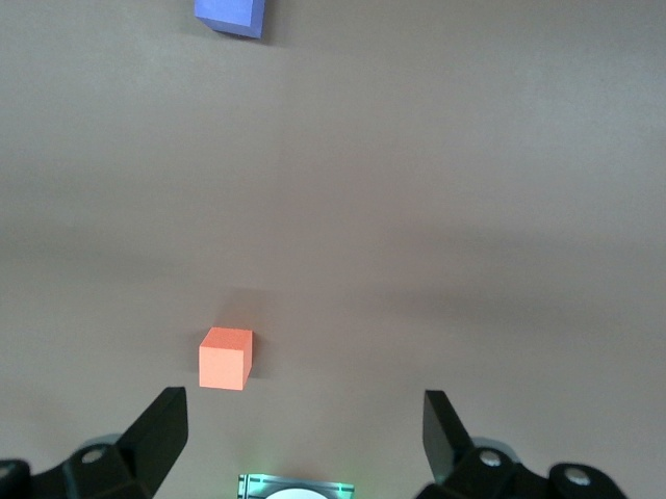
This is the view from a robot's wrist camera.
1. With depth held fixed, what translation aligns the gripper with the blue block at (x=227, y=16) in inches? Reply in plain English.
To line the gripper up with the blue block at (x=227, y=16), it should move 3.9 inches to the left and 10.8 inches up.
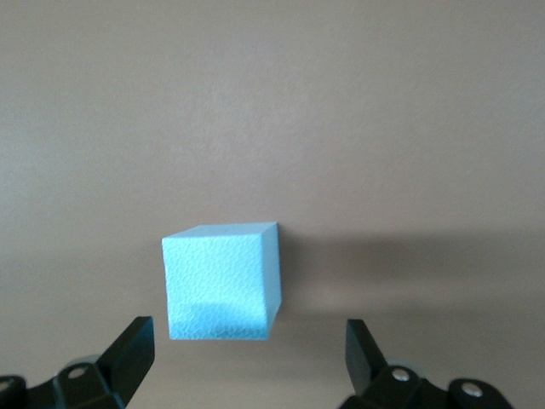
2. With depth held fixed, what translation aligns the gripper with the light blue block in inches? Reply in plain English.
To line the gripper up with the light blue block, it should move 0.7 inches to the left and 0.9 inches up.
